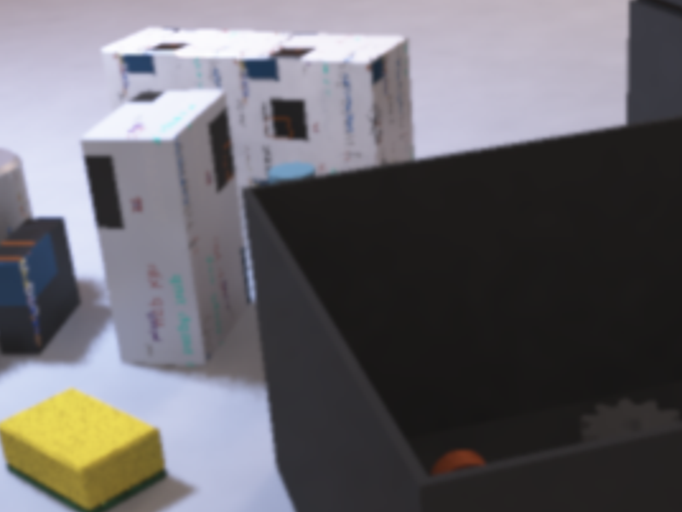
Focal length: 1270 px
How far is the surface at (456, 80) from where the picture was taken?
Around 144.9 centimetres.
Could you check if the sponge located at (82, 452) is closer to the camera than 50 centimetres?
No.
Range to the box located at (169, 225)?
Around 81.4 centimetres.
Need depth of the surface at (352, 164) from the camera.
Around 91.9 centimetres.
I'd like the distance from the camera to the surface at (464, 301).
Around 71.5 centimetres.
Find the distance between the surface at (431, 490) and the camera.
Around 39.4 centimetres.
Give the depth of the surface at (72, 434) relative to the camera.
Around 71.4 centimetres.
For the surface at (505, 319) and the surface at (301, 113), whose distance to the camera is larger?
The surface at (301, 113).
